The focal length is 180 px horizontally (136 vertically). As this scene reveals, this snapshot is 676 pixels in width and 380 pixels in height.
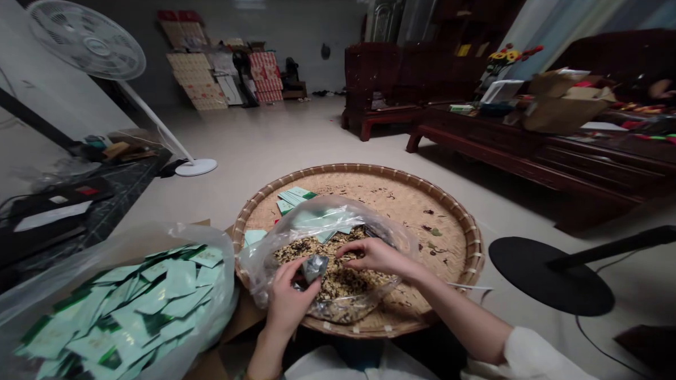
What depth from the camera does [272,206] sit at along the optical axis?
0.659 m

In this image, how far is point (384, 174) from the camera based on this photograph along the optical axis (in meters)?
0.750

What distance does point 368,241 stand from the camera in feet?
1.077

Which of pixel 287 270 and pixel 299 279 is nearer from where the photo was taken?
pixel 287 270

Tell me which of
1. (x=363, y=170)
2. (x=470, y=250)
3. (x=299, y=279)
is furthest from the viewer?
(x=363, y=170)

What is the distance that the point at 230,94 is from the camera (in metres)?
3.747

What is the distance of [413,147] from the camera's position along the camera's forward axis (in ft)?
6.159

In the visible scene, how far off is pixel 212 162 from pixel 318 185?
1.471 metres

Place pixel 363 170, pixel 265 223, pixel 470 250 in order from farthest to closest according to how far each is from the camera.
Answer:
pixel 363 170 > pixel 265 223 > pixel 470 250

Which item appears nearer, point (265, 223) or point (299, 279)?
point (299, 279)

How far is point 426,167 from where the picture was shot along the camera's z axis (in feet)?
5.643

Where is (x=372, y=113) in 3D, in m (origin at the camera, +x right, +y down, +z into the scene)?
(0.359, -1.062, 1.858)

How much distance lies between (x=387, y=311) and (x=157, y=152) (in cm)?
259.1

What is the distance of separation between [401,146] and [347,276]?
1961mm

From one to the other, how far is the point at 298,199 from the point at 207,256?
13.68 inches

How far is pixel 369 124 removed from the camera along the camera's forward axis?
6.236 feet

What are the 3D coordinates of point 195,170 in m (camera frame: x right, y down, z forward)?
(-1.391, -0.257, 1.622)

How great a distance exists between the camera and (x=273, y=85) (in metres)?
4.132

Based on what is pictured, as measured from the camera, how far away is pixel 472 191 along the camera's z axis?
57.77 inches

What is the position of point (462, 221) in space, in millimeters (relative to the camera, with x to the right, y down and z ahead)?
(354, 118, 534)

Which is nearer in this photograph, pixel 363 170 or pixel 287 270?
pixel 287 270

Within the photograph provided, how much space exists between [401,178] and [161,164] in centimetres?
229.3

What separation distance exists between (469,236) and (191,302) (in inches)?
27.02
